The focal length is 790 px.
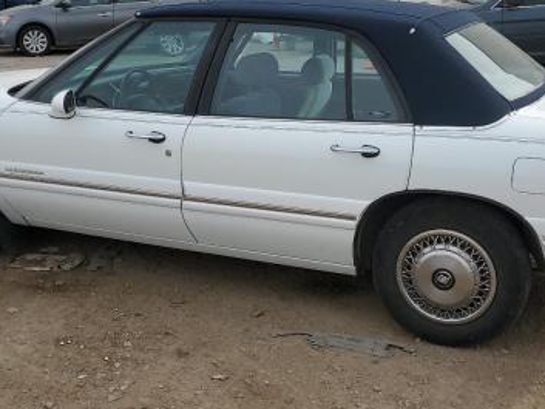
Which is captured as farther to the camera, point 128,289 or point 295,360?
point 128,289

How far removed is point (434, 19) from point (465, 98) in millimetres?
519

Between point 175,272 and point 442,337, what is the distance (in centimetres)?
159

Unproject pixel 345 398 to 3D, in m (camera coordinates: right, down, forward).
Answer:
(0.29, 0.77, 3.16)

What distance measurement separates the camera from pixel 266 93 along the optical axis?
3708 mm

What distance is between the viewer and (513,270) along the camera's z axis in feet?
10.7

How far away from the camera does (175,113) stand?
3830 millimetres

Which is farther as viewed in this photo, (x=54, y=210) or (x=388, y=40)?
(x=54, y=210)

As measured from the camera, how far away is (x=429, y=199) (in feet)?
11.0

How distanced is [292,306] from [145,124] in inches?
45.2

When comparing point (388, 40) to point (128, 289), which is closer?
point (388, 40)

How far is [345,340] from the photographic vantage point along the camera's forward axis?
3615 mm

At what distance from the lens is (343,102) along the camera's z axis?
138 inches

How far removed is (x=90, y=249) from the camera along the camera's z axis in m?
4.73

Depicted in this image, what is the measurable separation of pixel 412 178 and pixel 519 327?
38.7 inches

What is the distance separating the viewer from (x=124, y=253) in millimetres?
4671

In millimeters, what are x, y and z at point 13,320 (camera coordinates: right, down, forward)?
(-1245, 556, 3885)

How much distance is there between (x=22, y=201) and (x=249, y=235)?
1.33 metres

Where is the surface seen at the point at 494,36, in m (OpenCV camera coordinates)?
(1.14, -0.86, 4.02)

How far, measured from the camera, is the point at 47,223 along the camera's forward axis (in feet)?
14.2

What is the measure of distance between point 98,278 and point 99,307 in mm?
382
